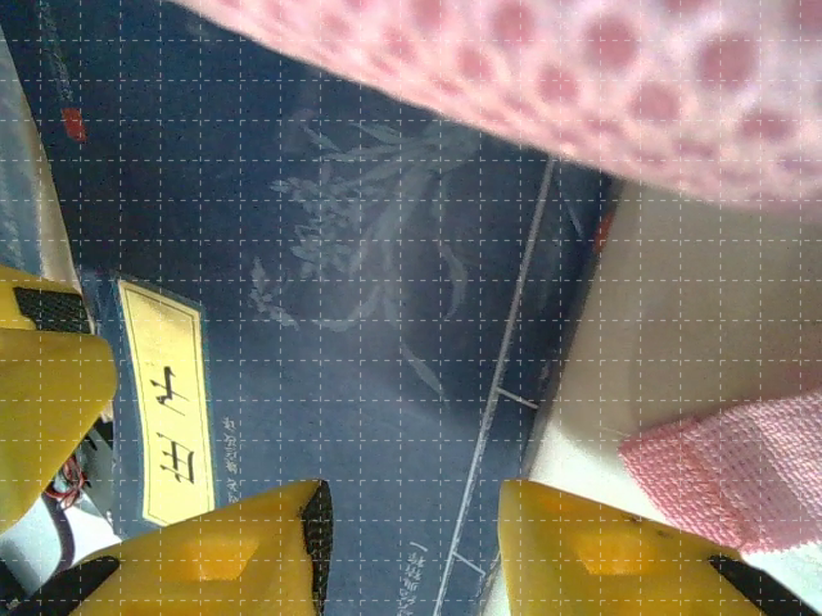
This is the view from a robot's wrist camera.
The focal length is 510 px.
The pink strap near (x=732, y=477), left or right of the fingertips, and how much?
5.6 centimeters right
